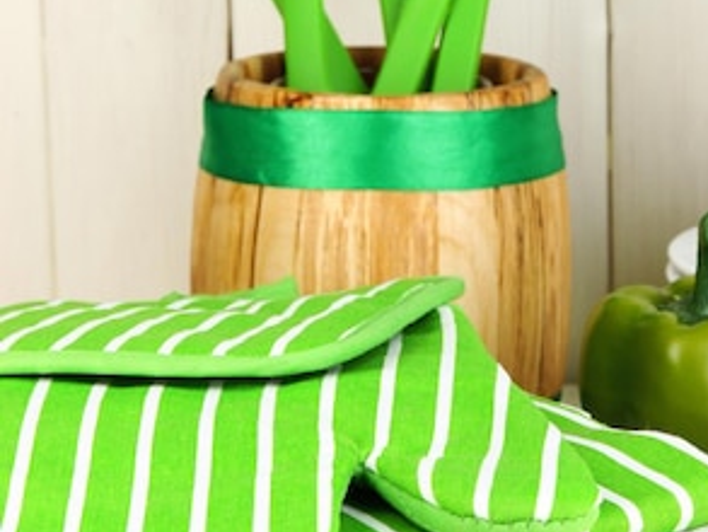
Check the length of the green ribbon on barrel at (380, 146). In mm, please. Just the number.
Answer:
131
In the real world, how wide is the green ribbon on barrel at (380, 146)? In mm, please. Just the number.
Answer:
28
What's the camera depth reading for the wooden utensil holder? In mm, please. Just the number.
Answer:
1193
